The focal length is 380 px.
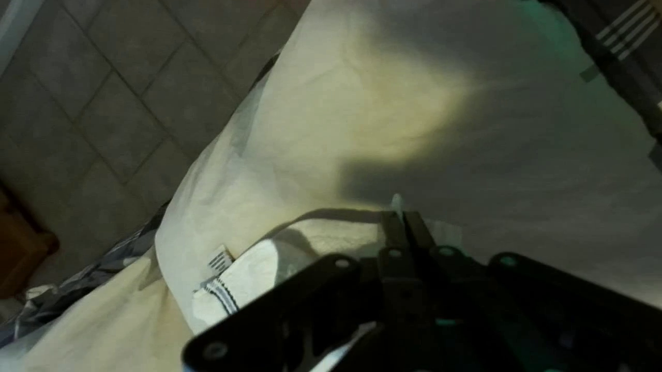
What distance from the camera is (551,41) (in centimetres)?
22.3

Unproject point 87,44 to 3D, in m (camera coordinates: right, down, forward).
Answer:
(-0.932, -0.546, 1.440)

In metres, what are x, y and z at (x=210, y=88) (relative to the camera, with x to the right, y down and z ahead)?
(-0.427, -0.349, 1.326)

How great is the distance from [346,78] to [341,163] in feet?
0.170

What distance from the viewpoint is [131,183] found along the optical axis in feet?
5.037

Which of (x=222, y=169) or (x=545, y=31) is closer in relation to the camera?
(x=545, y=31)

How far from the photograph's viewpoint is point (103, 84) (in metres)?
1.461

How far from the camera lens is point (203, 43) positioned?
1.293 meters

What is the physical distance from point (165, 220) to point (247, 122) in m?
0.167

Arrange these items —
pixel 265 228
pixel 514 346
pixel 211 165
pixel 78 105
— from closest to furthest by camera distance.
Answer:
pixel 514 346 → pixel 265 228 → pixel 211 165 → pixel 78 105

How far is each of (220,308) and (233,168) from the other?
12.0 cm

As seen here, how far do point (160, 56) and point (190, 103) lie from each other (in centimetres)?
19.3

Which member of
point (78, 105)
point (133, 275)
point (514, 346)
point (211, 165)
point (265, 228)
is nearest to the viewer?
point (514, 346)

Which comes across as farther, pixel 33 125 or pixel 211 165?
pixel 33 125

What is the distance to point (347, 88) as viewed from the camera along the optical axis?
22.9 centimetres

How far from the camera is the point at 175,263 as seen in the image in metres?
0.361

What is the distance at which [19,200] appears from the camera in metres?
1.735

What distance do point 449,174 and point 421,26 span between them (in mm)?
87

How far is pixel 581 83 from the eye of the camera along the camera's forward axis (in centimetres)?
22.5

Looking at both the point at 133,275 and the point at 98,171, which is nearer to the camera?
the point at 133,275

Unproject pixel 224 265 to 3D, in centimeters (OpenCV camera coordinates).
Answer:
(-8.3, 5.9, 29.2)

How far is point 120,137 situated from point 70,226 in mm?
527

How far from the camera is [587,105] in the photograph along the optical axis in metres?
0.220
